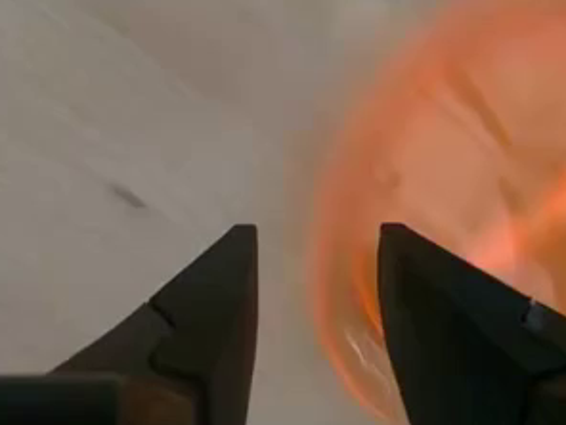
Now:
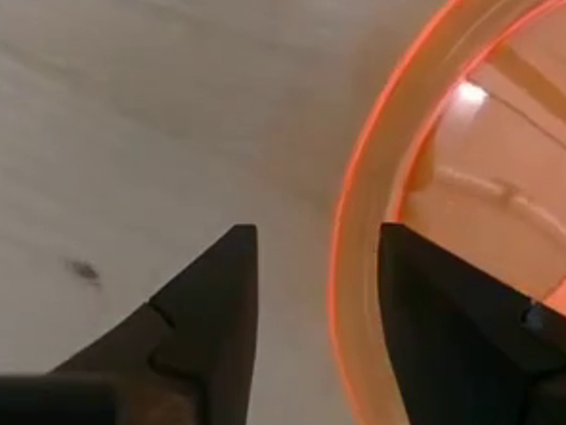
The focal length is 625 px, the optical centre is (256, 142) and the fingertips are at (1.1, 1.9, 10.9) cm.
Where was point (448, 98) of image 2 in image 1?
[416, 103]
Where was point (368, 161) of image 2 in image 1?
[355, 145]
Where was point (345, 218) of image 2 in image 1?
[332, 186]
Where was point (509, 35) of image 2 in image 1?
[465, 60]
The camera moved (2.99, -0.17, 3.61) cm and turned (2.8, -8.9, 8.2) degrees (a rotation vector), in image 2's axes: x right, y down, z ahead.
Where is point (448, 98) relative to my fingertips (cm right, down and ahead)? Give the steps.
Same point in image 1: (416, 103)
Lens distortion: small
Without the rotation = (416, 103) rotated by (-2.8, 8.9, -8.2) degrees = (518, 102)
Shift in x = 518 - 448 = 70 px
Pixels from centre = 518 - 256 = 262 px
Depth = (focal length · move right - pixels from centre · move ahead) / shift = (625 · 2.99 - 262 · 3.61) / 70 = (1868.75 - 945.82) / 70 = 922.93 / 70 = 13.2 cm
Right of the camera = (x - centre x) · depth / focal length = (448 - 256) · 13.2 / 625 = 4.1 cm
Down from the camera = (y - centre y) · depth / focal length = (98 - 142) · 13.2 / 625 = -0.9 cm
Offset = (right, down, depth) - fingertips = (4.1, -0.9, 13.2) - (1.1, 1.9, 10.9) = (3.0, -2.8, 2.3) cm
Between the fingers? no
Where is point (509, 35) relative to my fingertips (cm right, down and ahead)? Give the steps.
Same point in image 1: (465, 60)
Lens distortion: small
Without the rotation = (465, 60) rotated by (-2.8, 8.9, -8.2) degrees = (565, 49)
Shift in x = 565 - 509 = 56 px
Pixels from centre = 565 - 256 = 309 px
Depth = (focal length · move right - pixels from centre · move ahead) / shift = (625 · 2.99 - 309 · 3.61) / 56 = (1868.75 - 1115.49) / 56 = 753.26 / 56 = 13.5 cm
Right of the camera = (x - centre x) · depth / focal length = (509 - 256) · 13.5 / 625 = 5.5 cm
Down from the camera = (y - centre y) · depth / focal length = (35 - 142) · 13.5 / 625 = -2.3 cm
Offset = (right, down, depth) - fingertips = (5.5, -2.3, 13.5) - (1.1, 1.9, 10.9) = (4.4, -4.2, 2.6) cm
Between the fingers? no
